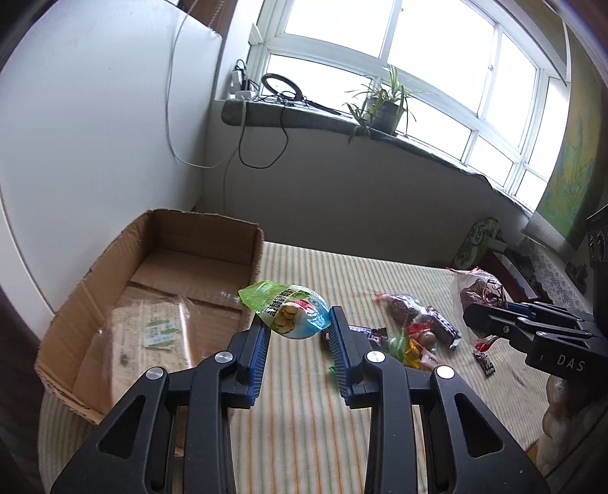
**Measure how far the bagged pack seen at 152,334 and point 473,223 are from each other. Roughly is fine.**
44 inches

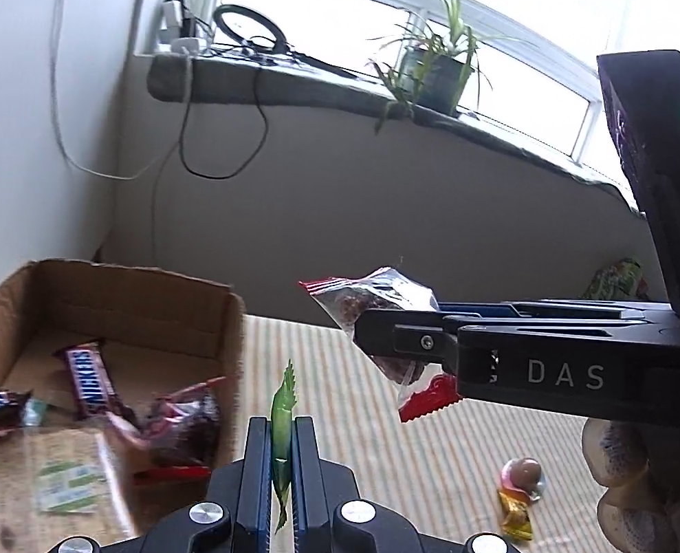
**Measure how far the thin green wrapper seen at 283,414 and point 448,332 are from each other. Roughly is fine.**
2 inches

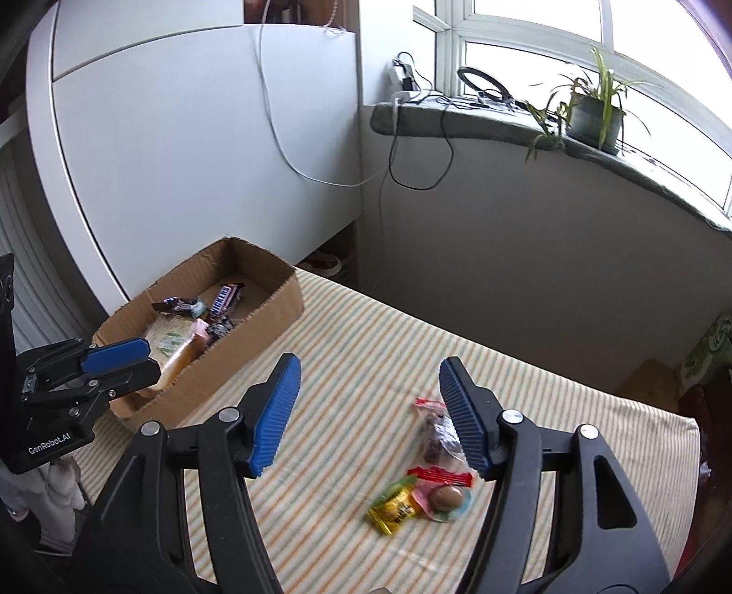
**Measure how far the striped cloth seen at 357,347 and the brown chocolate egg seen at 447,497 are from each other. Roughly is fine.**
7 inches

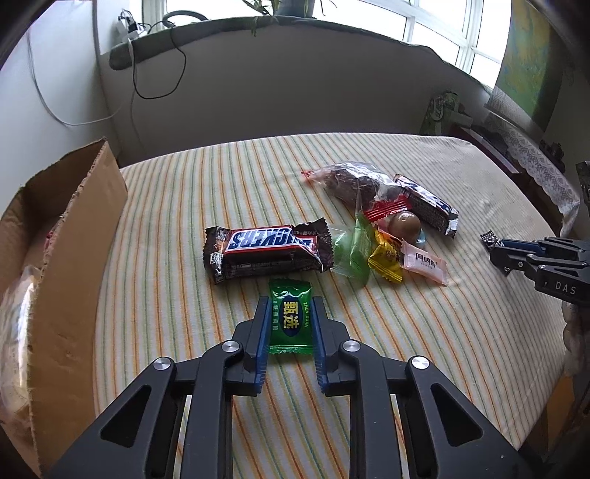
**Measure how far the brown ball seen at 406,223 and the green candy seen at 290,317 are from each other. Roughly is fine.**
4 inches

